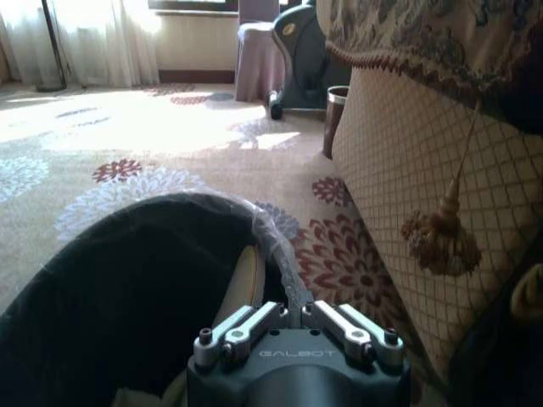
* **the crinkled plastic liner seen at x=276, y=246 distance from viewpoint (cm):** 19.7
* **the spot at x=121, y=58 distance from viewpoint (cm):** 251.1
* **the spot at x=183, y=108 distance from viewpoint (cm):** 209.3
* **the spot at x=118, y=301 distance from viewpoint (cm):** 23.7
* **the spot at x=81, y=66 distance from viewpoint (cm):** 254.7
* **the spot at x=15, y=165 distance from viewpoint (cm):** 133.6
